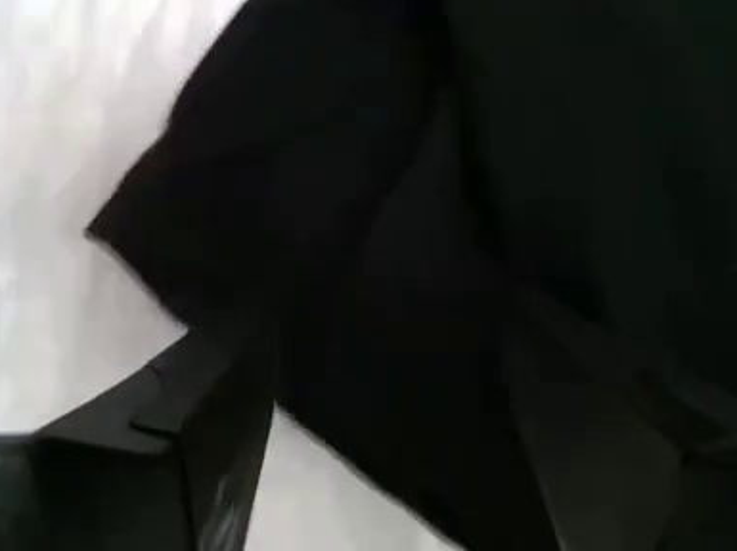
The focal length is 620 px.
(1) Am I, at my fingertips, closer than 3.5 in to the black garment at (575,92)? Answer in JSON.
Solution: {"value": true}
